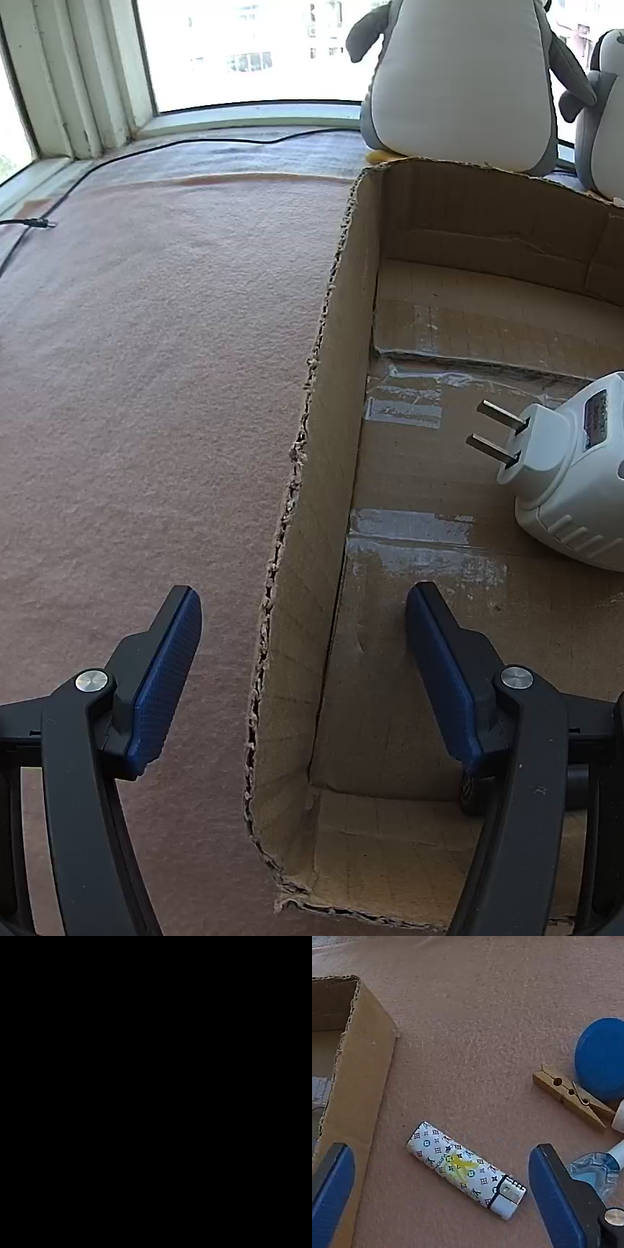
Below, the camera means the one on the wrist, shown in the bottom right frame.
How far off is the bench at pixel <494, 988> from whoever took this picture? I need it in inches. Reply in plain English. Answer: The distance from the camera to the bench at pixel <494, 988> is 10.3 inches.
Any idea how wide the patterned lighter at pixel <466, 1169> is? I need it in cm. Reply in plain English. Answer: The true width of the patterned lighter at pixel <466, 1169> is 2.3 centimetres.
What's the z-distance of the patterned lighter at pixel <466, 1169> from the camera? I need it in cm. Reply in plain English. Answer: The patterned lighter at pixel <466, 1169> has a depth from the camera of 19.4 centimetres.
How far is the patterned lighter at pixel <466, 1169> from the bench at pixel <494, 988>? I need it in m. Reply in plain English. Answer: The patterned lighter at pixel <466, 1169> and the bench at pixel <494, 988> sit about 0.142 metres from each other.
